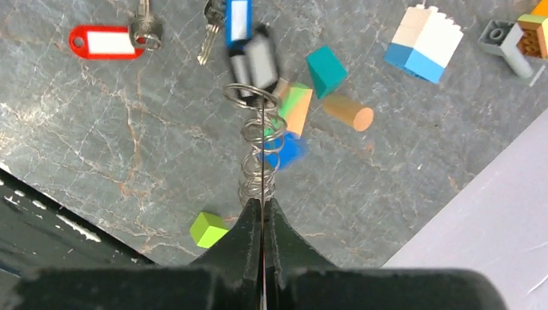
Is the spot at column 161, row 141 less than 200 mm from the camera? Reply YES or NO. NO
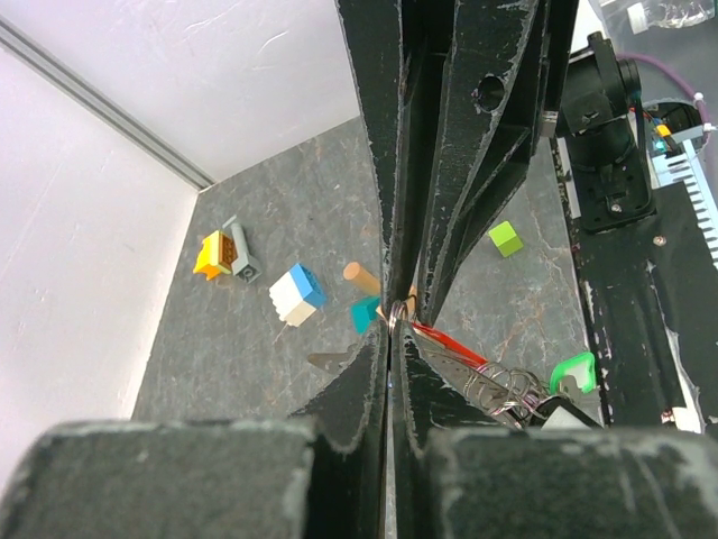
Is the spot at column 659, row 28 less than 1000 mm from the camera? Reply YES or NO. YES
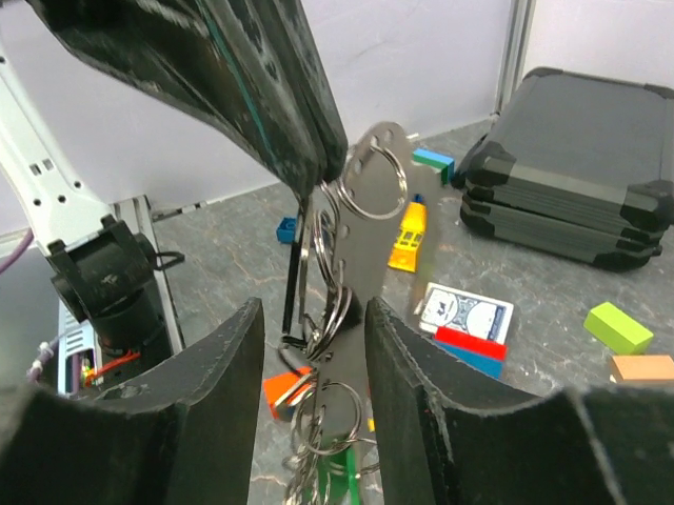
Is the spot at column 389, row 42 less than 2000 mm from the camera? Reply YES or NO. YES
